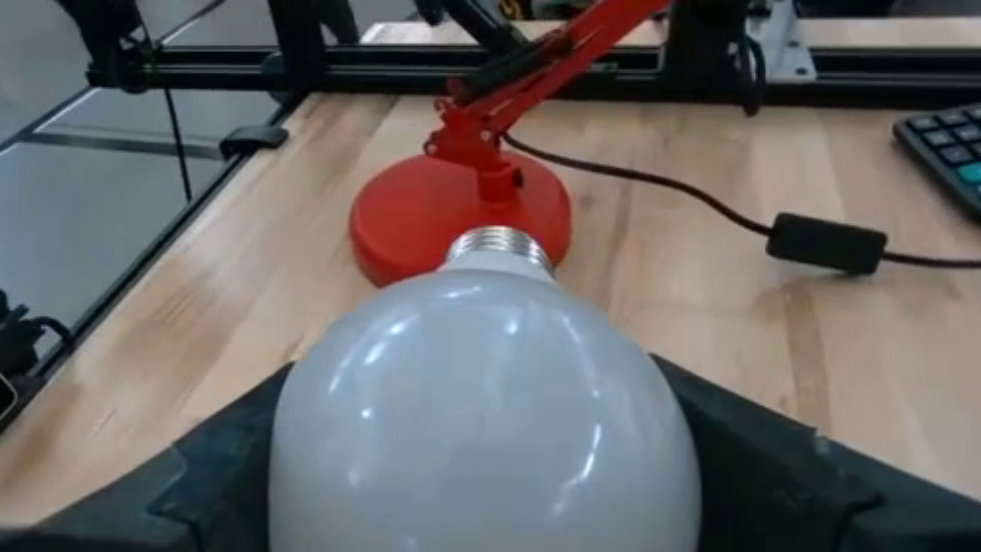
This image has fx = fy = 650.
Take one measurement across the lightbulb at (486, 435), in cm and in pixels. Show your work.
Physical size ≈ 5.2 cm
Opposite edges: (273, 435), (689, 435)
Size in pixels = 689 - 273 = 416 px
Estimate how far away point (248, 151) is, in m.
0.565
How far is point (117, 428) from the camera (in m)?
0.342
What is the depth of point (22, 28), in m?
3.313
